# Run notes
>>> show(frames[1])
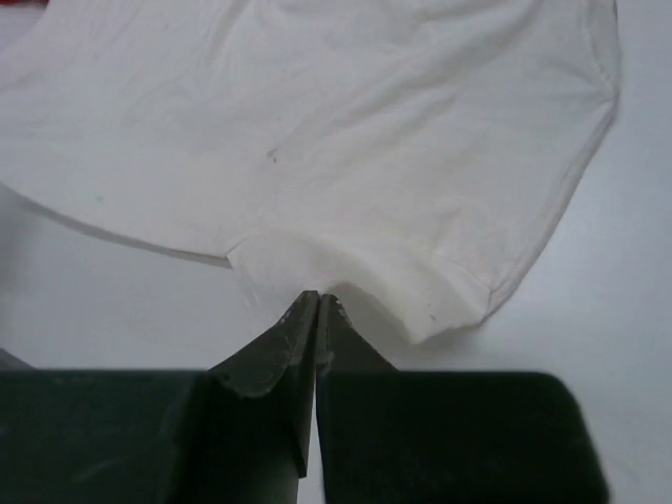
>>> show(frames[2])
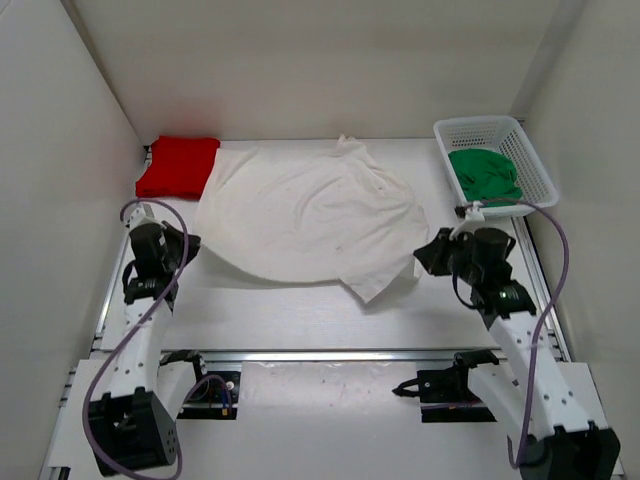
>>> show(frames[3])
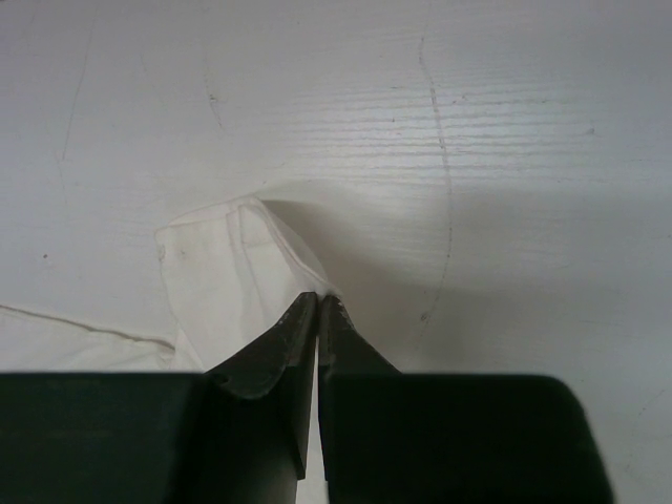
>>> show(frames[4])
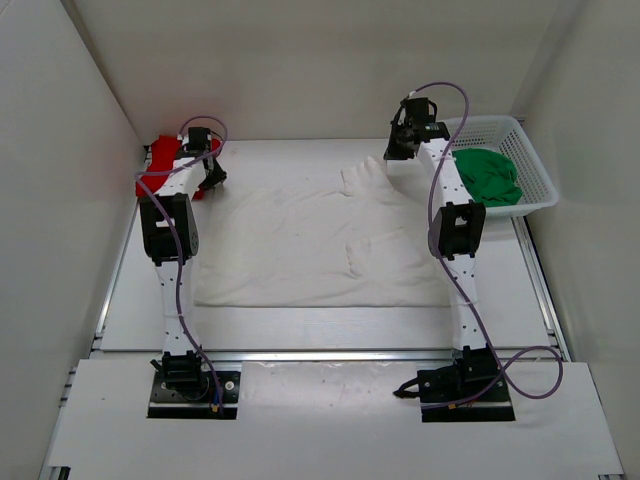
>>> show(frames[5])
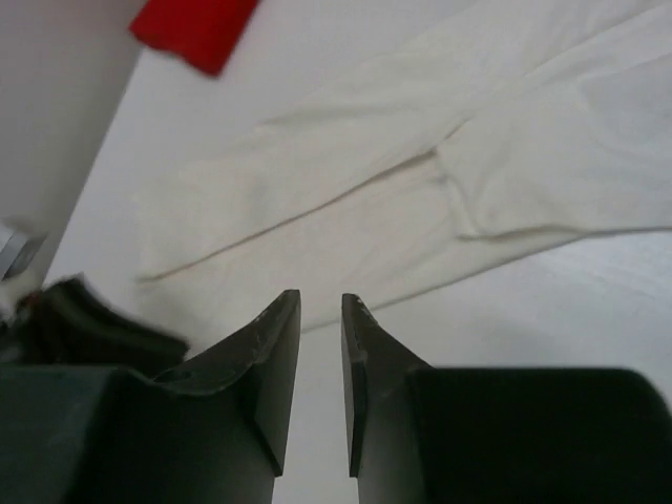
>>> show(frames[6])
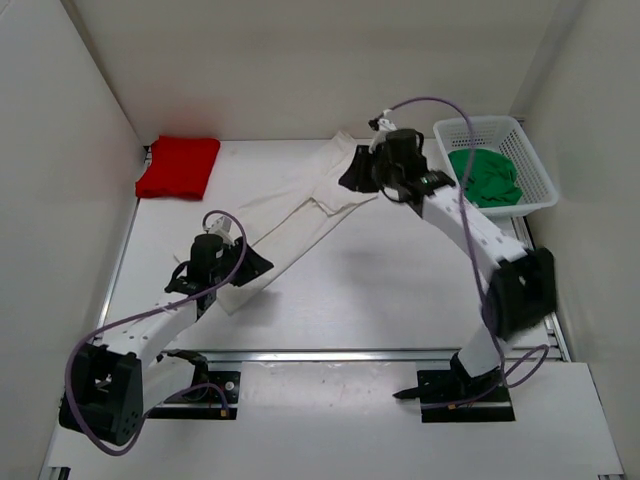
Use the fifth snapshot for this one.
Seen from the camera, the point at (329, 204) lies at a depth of 15.7 in.
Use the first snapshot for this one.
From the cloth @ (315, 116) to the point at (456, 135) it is 4.9 in.
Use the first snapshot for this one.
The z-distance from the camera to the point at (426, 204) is 12.0 in.
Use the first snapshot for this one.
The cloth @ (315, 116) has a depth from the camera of 14.1 in.
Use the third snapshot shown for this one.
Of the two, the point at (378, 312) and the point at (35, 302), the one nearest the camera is the point at (378, 312).
